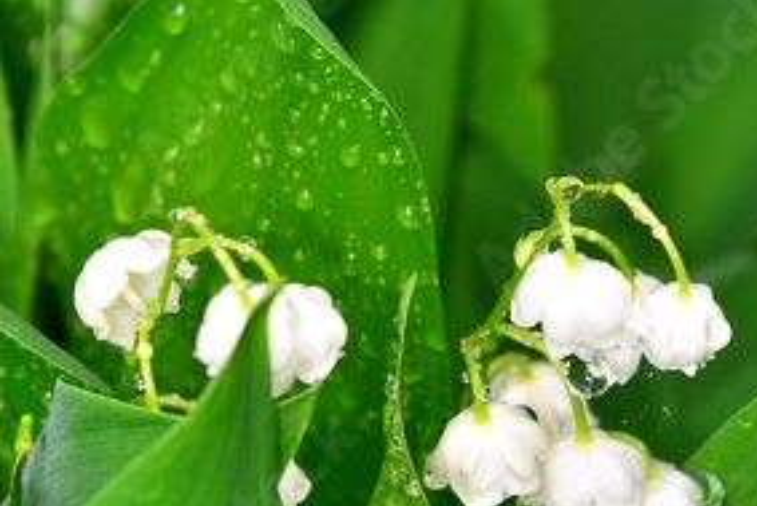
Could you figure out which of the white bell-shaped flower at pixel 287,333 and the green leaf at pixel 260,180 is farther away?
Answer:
the green leaf
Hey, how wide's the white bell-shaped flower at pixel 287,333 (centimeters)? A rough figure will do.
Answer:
1 centimeter
